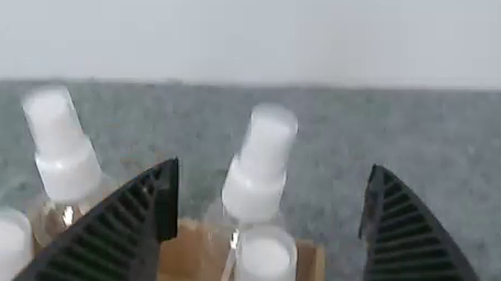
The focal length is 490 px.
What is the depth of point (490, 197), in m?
0.34
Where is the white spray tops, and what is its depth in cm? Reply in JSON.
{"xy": [262, 155], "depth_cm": 18.6}
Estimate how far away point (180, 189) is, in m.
0.34
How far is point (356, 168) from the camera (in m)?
0.36
